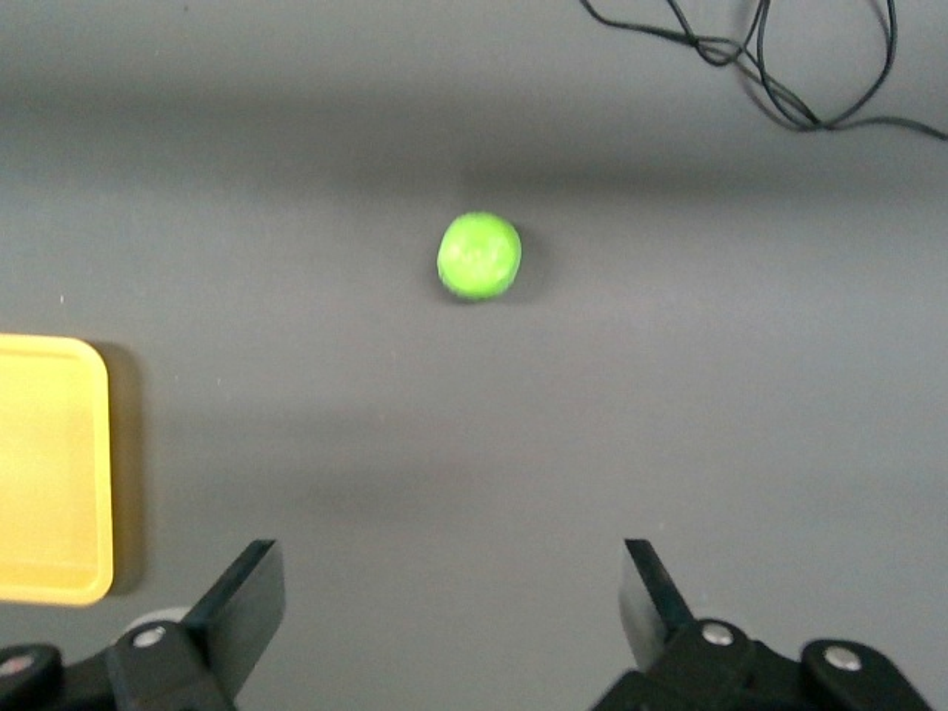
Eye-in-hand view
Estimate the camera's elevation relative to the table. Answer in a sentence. The camera is 53.4 centimeters above the table.
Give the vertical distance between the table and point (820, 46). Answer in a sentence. Relative to the table, the height of point (820, 46) is 0.0 centimeters.
